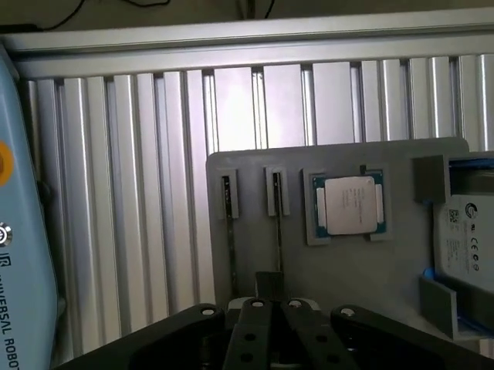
Question: How wide does the square silver processor chip at x=350, y=196 measure (centimeters)? Roughly is fine.
Answer: It measures about 4 cm.

Question: How far from the camera would you say the square silver processor chip at x=350, y=196 is (centimeters)? Roughly is fine.
Answer: That's 22 cm.

